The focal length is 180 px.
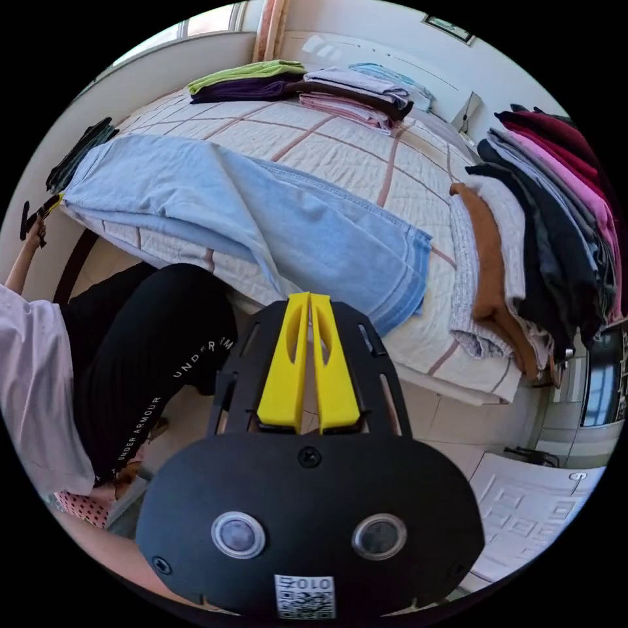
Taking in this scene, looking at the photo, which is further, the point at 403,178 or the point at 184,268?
the point at 403,178

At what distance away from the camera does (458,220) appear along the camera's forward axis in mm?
256

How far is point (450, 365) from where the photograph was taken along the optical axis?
250 mm

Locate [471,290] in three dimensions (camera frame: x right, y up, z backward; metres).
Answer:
(0.225, 0.044, -0.203)

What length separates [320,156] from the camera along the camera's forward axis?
0.251 m

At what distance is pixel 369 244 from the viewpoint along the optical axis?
0.687 ft

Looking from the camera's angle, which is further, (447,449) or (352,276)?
(447,449)

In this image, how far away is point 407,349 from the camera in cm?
24.9

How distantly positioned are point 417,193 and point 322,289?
0.296m

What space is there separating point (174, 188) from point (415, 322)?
400 millimetres

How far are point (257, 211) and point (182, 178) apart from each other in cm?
14.8

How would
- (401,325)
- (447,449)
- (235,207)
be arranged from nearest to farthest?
(235,207)
(401,325)
(447,449)

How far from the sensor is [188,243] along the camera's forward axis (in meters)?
0.224

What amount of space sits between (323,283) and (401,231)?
5.82 inches

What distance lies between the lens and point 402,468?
0.041 m

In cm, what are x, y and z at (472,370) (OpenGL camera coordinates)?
(27.8, -8.7, -24.5)

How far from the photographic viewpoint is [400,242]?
0.754 feet

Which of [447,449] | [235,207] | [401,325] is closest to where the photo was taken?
[235,207]

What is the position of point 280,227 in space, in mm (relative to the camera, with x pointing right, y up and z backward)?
(-42, 116, -209)

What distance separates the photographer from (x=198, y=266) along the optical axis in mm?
240

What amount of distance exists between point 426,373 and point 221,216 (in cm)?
37.7

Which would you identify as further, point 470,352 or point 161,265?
point 161,265

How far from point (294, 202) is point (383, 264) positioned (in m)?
0.138
